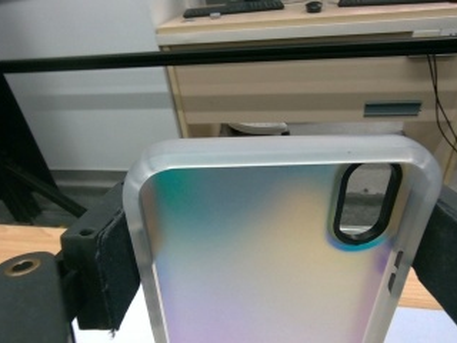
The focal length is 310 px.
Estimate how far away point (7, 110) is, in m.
1.201
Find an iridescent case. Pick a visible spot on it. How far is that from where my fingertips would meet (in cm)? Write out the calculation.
Where the fingertips would meet: pixel (271, 194), depth ≈ 11.2 cm
Iridescent case: pixel (262, 273), depth ≈ 8.4 cm
Forward = object depth − fingertip depth = 8.4 − 11.2 = -2.8 cm
Right of the fingertips ≈ -0.5 cm
Down from the fingertips ≈ 1.9 cm
Distance = √(forward² + right² + down²) = √((-2.8)² + (-0.5)² + 1.9²) = 3.4 cm
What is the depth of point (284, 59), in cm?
88.3
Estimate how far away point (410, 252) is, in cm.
8.0
